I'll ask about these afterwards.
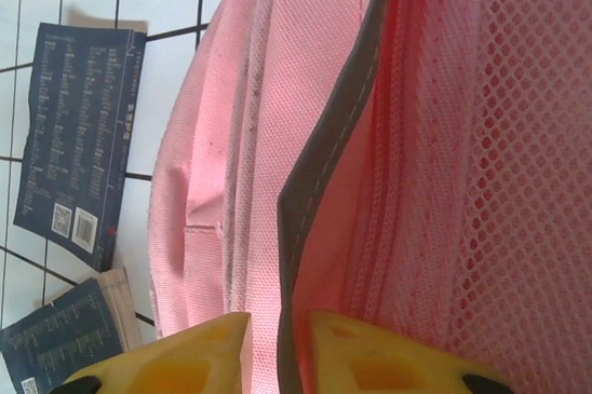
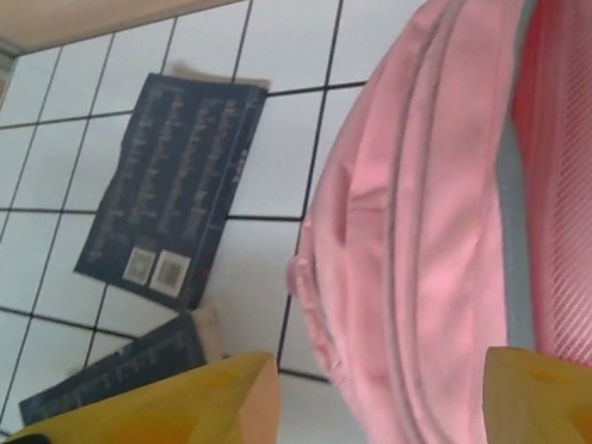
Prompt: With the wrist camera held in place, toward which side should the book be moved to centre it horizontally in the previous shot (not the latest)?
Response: right

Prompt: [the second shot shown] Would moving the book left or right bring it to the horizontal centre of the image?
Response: right

